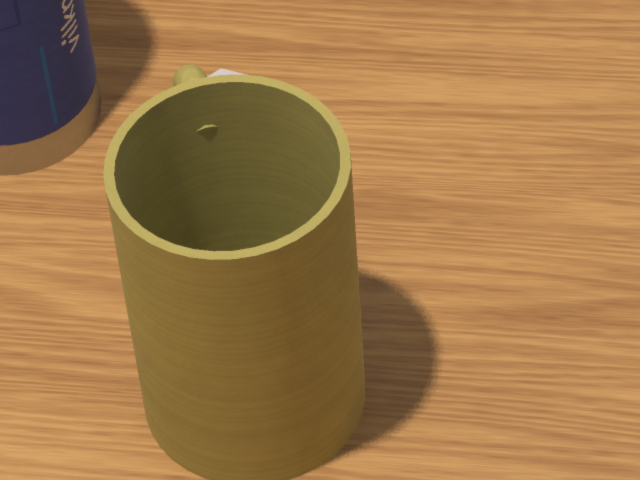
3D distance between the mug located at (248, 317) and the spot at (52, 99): 16.3 cm
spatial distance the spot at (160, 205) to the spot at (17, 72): 9.4 cm
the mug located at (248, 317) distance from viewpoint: 70.1 cm
